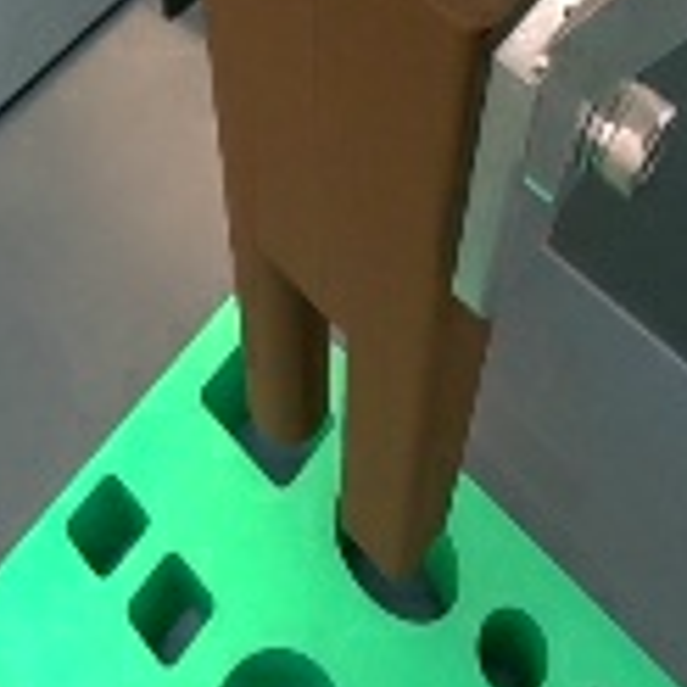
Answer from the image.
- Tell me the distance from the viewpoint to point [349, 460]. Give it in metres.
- 0.205 metres
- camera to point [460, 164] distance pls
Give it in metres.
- 0.122 metres
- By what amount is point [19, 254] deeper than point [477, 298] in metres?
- 0.333 metres
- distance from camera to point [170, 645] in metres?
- 0.376 metres
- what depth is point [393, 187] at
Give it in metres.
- 0.134 metres
